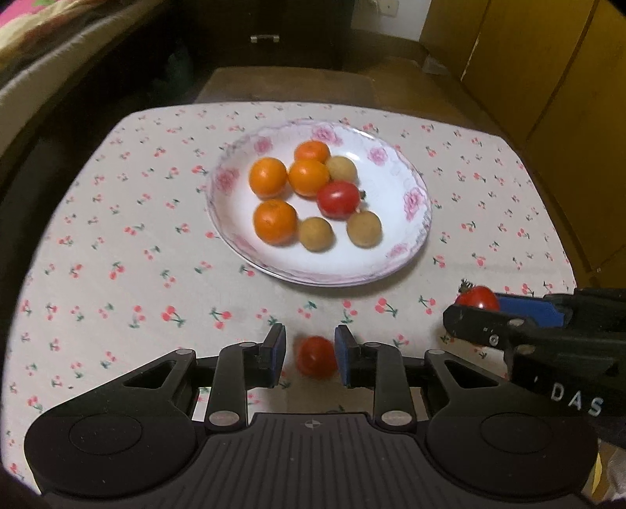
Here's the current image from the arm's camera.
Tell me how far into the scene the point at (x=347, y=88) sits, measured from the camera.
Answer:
That's 41.1 cm.
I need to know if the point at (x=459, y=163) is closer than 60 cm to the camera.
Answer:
Yep
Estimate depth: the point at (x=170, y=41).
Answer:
Depth: 60.2 cm.
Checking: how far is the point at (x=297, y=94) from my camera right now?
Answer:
Looks like 38.7 cm.
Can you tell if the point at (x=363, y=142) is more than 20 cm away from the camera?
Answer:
Yep
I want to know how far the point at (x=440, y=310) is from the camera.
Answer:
Its depth is about 22.5 cm.
